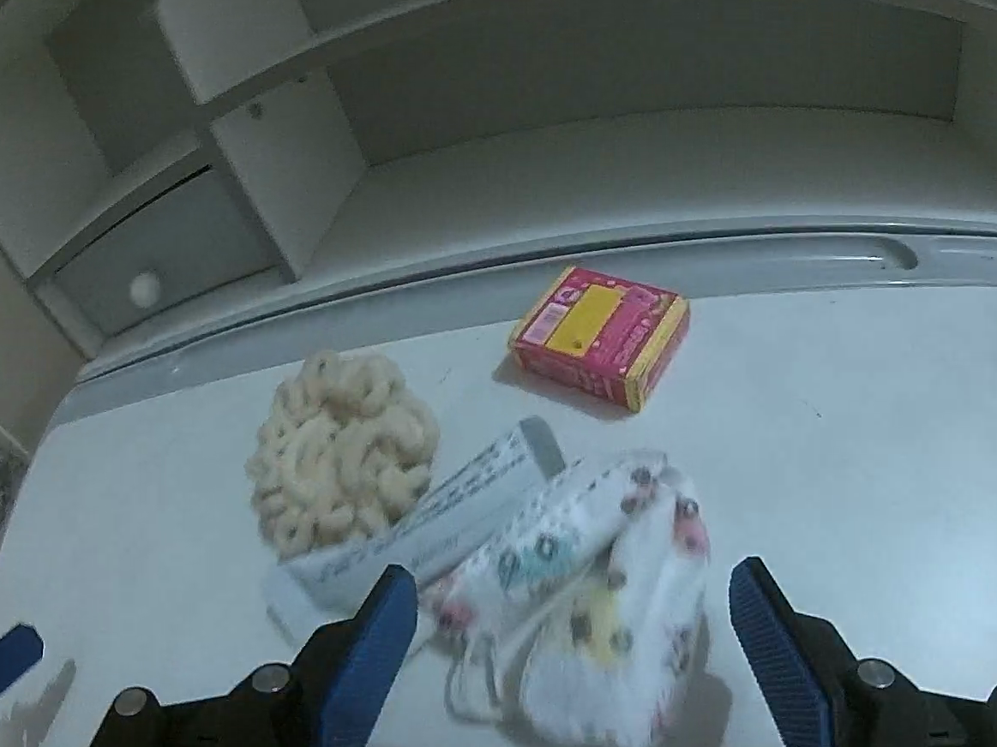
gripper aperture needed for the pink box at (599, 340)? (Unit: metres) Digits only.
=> 0.052
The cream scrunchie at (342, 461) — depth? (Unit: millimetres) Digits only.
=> 157
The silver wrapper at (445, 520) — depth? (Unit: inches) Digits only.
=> 6.1
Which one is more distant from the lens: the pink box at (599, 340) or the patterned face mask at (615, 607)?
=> pink box
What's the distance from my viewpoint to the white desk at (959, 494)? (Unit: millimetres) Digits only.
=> 136
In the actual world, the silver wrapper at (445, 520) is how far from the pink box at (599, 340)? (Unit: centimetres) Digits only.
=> 7.7
